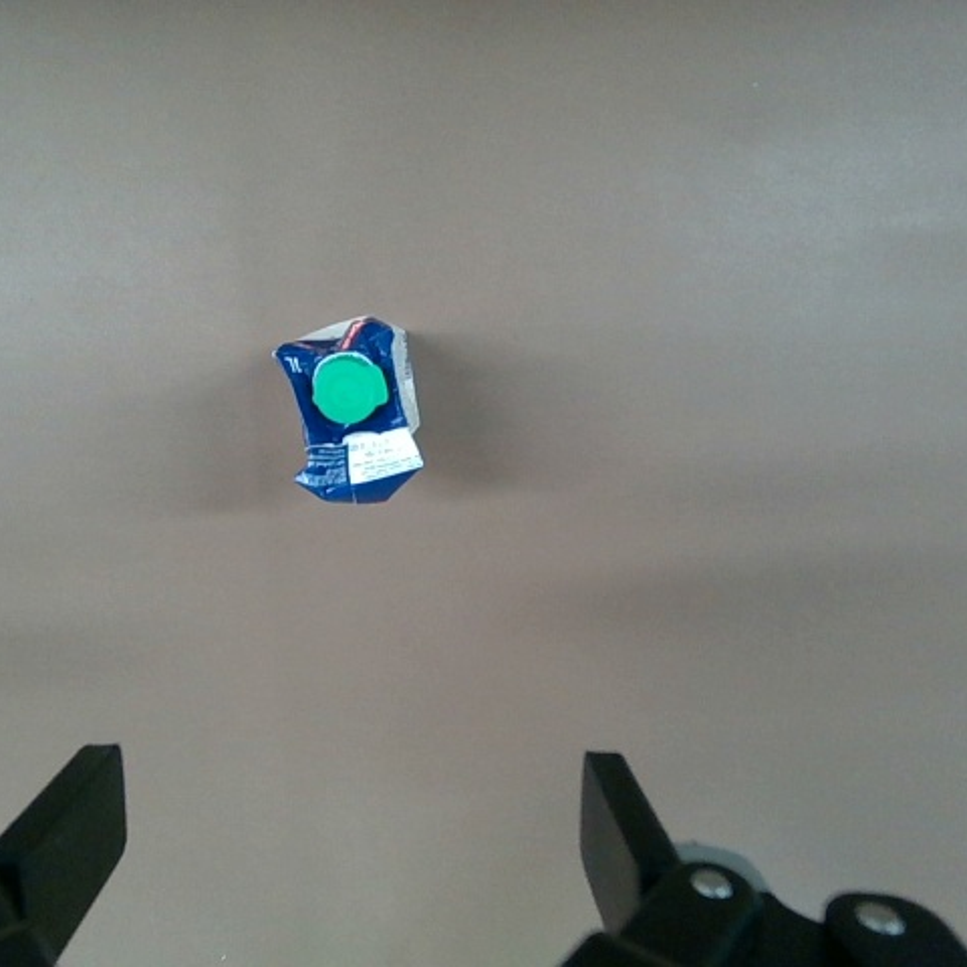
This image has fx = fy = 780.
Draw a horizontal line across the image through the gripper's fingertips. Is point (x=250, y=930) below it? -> yes
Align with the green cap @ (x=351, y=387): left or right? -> left
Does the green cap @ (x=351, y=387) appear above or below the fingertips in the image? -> above
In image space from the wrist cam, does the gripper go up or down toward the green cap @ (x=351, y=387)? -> up
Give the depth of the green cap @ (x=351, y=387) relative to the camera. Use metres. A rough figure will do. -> 0.36
